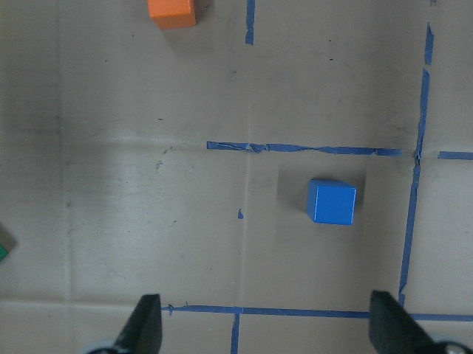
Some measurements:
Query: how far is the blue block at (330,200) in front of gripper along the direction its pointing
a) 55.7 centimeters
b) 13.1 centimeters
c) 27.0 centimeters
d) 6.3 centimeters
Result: c) 27.0 centimeters
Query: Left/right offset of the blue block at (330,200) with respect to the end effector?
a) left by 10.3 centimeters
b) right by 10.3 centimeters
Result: b) right by 10.3 centimeters
